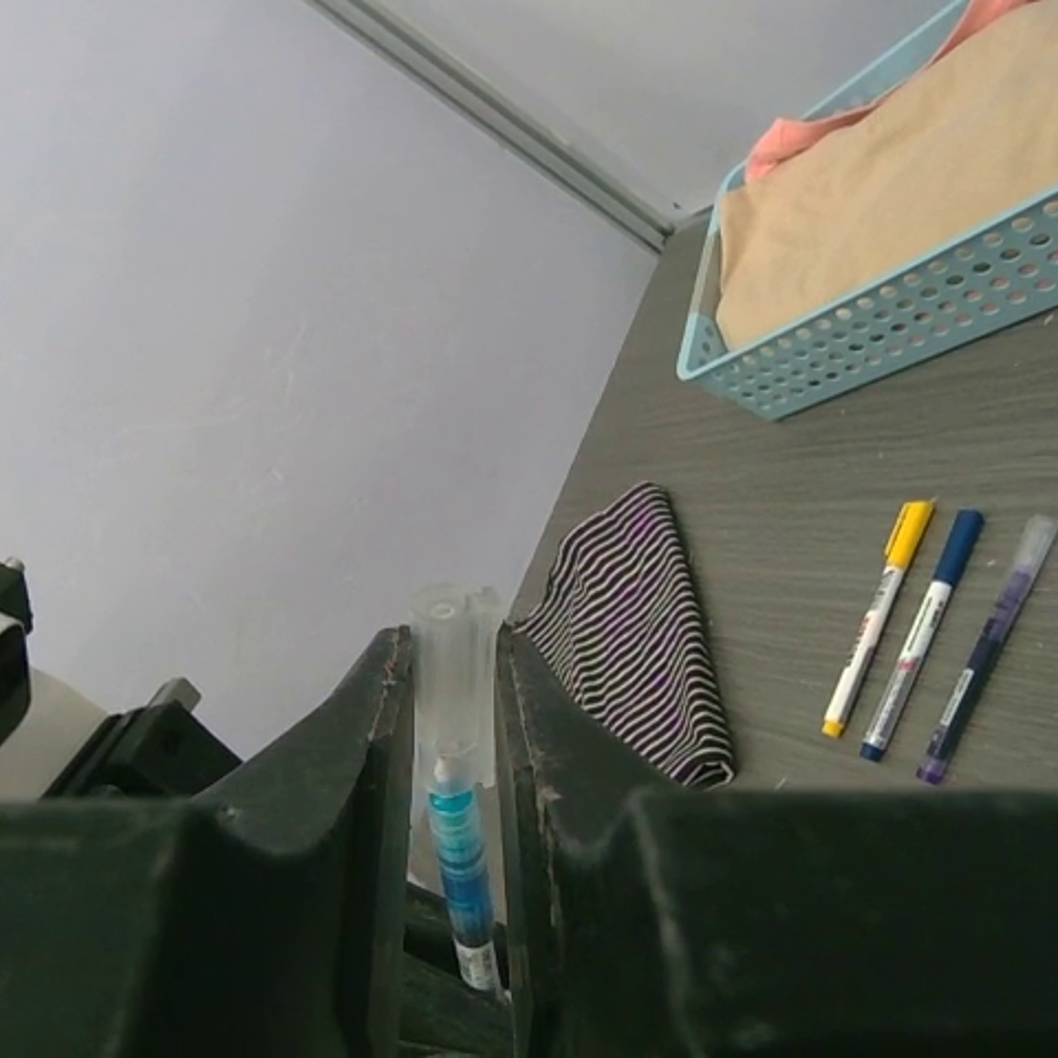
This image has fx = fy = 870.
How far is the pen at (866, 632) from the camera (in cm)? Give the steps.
Actual span ≈ 13.8 cm
Endpoints: (826, 732), (920, 501)
Apparent span = √((920 - 826)² + (732 - 501)²) = 249 px
Distance = focal length × actual span / apparent span = 870 × 13.8 / 249 = 48.2 cm
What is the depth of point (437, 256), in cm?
88.5
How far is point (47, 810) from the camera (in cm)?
3.5
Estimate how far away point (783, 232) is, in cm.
61.2
